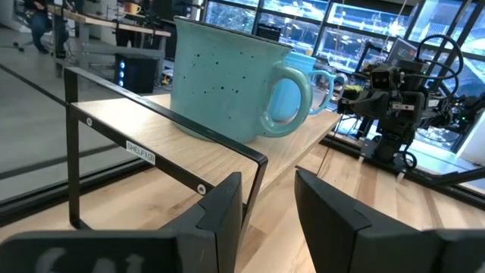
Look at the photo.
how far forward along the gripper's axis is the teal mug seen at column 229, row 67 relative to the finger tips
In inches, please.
That'd be 4.2in.
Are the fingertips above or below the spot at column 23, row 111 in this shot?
The fingertips appear below the spot at column 23, row 111 in the shot.
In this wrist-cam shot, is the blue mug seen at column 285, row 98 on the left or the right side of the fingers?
I'd say right.
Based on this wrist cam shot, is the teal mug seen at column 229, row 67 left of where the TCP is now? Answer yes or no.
yes
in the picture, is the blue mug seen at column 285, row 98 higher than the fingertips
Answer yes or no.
Yes.
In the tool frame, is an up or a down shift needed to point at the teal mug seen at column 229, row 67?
The gripper should go up.
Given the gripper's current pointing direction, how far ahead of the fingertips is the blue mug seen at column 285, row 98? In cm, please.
17.2cm more.
